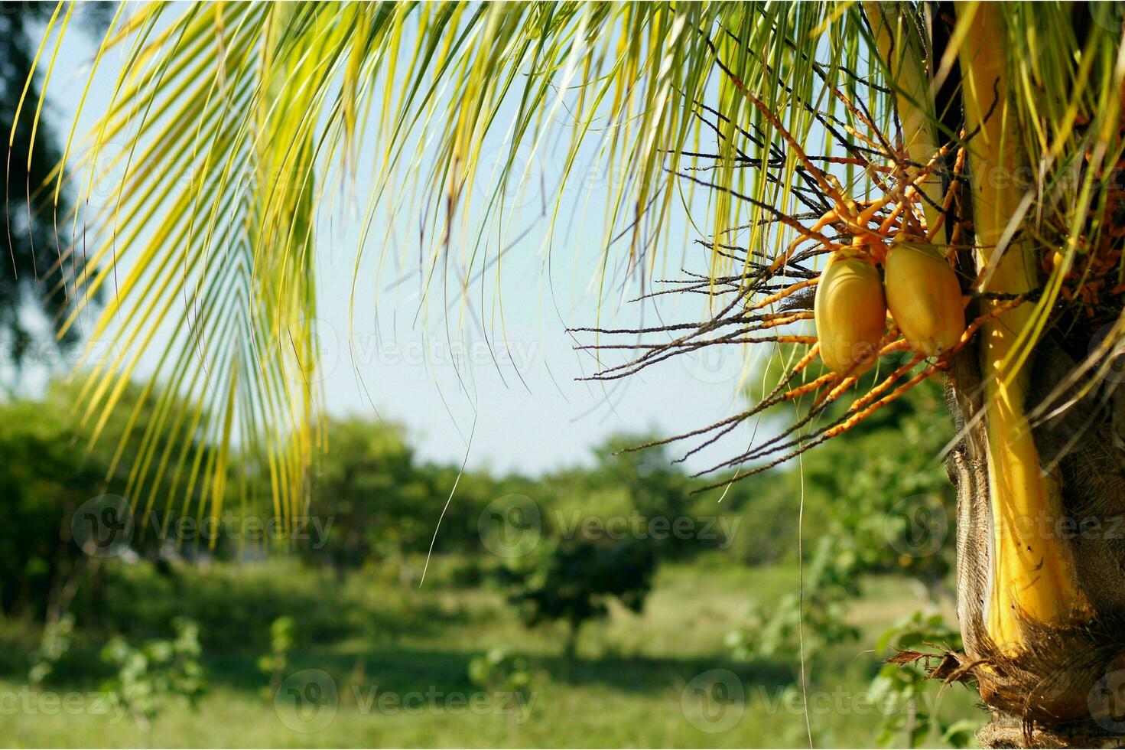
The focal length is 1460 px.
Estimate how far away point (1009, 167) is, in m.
2.439
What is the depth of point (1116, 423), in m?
2.423
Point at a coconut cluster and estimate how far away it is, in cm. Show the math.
Location: (882, 295)
Endpoints: (816, 322), (960, 284)
Size in the image = sqrt((960 - 816)^2 + (322 - 284)^2) = 149 px
True size: about 24.6 cm
Distance from the camera = focal length * true size / size in the image = 1460 * 24.6 / 149 = 241.0 cm
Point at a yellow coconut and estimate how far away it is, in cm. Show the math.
Location: (850, 313)
Endpoints: (850, 251), (850, 374)
Size in the image = 374 - 251 = 123 px
True size: about 20.3 cm
Distance from the camera = focal length * true size / size in the image = 1460 * 20.3 / 123 = 241.0 cm
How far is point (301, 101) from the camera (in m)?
2.558
